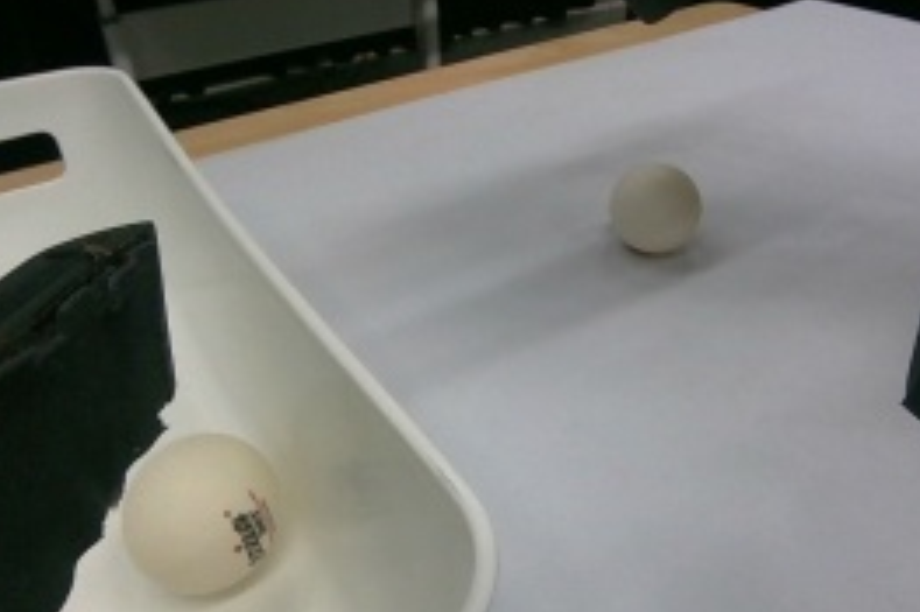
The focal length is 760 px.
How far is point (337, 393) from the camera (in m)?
0.150
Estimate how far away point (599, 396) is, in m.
0.267
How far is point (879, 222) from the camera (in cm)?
36.3
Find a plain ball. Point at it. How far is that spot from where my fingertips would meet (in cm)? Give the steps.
Where the fingertips would meet: at (533, 278), depth ~ 11.4 cm
Plain ball: at (655, 194), depth ~ 32.4 cm
Forward = object depth - fingertip depth = 32.4 - 11.4 = 21.0 cm
Right of the fingertips ~ 7.0 cm
Down from the fingertips ~ -2.2 cm
Straight-line distance = sqrt(forward**2 + right**2 + down**2) = sqrt(21.0**2 + 7.0**2 + (-2.2)**2) = 22.2 cm
